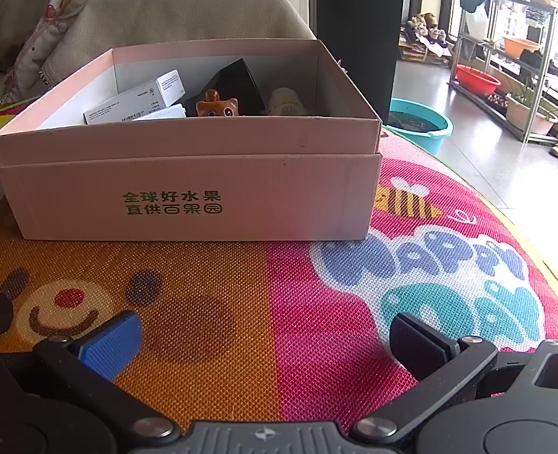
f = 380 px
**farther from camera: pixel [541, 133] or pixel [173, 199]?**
Looks like pixel [541, 133].

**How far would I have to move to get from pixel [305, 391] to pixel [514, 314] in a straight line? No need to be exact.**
About 116 millimeters.

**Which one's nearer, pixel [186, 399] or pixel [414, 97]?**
Closer: pixel [186, 399]

